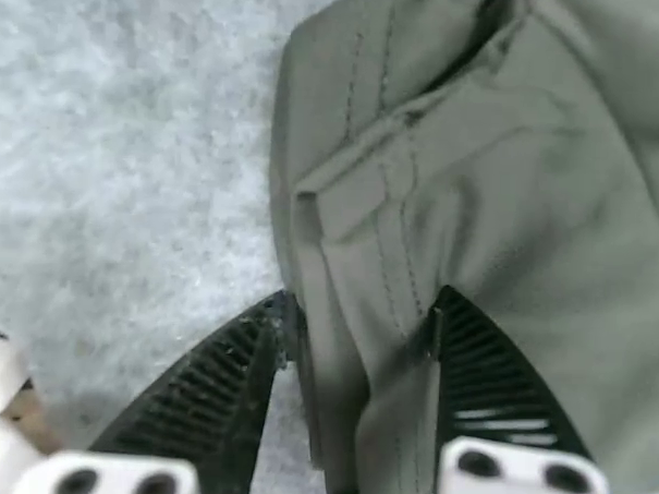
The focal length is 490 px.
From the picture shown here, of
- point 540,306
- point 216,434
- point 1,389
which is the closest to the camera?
point 216,434

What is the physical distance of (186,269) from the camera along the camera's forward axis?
11.4 cm

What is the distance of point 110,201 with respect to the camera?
104 millimetres

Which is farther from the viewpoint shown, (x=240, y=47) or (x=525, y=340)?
(x=525, y=340)

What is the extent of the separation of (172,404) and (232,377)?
0.01m

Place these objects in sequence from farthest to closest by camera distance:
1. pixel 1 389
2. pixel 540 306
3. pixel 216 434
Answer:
pixel 540 306 → pixel 1 389 → pixel 216 434

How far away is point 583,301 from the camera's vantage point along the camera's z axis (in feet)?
0.45

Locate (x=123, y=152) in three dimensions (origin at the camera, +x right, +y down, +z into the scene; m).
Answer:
(-0.042, -0.019, 0.099)

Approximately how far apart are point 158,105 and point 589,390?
13.3cm

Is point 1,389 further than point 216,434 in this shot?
Yes

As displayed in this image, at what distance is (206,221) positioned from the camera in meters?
0.11

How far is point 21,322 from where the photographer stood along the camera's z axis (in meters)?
0.11

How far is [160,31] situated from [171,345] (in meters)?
0.07

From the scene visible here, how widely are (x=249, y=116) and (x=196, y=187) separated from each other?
19mm

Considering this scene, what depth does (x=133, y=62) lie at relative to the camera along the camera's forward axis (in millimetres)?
92

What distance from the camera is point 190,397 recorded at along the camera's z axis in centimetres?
9.4

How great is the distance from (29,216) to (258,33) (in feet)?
0.20

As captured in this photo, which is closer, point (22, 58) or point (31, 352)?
point (22, 58)

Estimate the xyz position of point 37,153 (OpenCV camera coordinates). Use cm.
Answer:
(-5.8, -1.9, 9.8)

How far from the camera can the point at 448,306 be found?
0.12 m

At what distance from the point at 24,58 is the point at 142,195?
32mm

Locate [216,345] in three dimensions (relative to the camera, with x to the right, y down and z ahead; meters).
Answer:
(-0.025, 0.021, 0.107)

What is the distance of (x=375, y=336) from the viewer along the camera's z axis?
122 millimetres
